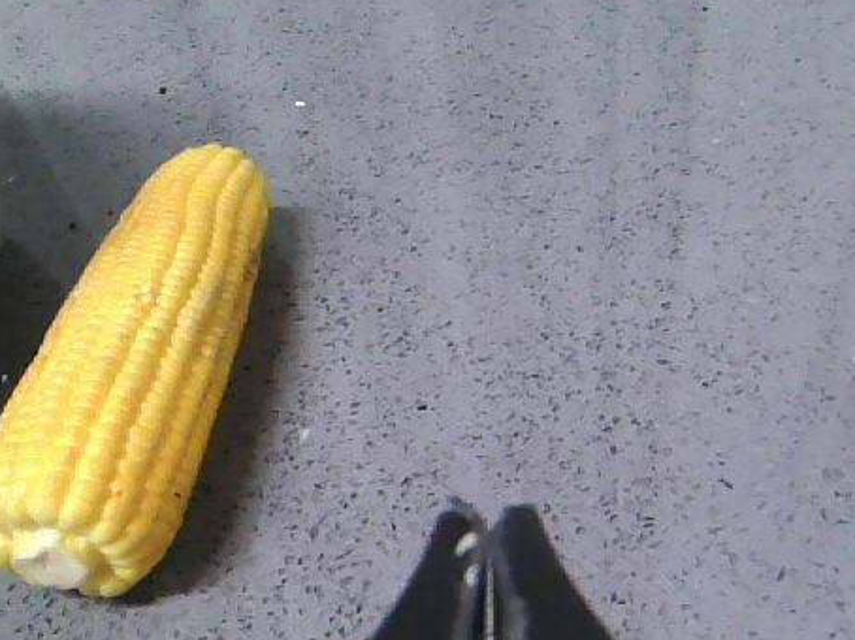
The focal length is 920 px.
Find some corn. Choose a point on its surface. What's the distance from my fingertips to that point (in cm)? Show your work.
Where the fingertips would meet: at (491, 573), depth ≈ 11.7 cm
Corn: at (91, 460), depth ≈ 21.7 cm
Ahead = object depth − fingertip depth = 21.7 − 11.7 = 10.0 cm
Right of the fingertips ≈ -9.3 cm
Down from the fingertips ≈ 0.0 cm
Straight-line distance = √(ahead² + right² + down²) = √(10.0² + (-9.3)² + 0.0²) = 13.7 cm
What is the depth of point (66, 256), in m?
0.340
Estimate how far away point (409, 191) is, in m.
0.355
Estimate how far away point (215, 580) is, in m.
0.241
